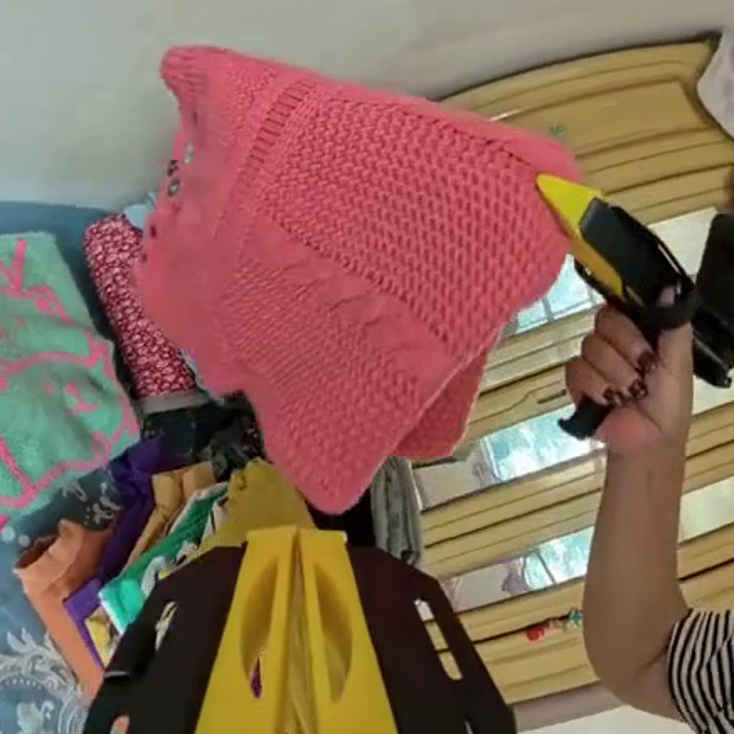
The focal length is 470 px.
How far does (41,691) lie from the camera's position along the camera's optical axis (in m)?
0.526

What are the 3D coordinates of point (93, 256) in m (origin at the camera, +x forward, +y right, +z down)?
(1.104, -0.662, -0.326)

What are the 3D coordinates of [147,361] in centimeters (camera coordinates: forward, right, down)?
(113.6, -54.3, -4.2)

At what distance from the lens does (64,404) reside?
73.4 centimetres

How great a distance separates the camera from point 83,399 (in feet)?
2.563

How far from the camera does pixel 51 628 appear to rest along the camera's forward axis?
23.56 inches

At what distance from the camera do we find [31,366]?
697 millimetres

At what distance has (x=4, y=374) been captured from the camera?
2.065 ft

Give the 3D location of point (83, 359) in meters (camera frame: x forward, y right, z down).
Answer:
(0.827, -0.533, -0.049)

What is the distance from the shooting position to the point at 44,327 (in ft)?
2.549

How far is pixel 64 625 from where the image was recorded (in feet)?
1.980

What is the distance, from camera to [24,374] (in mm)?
672
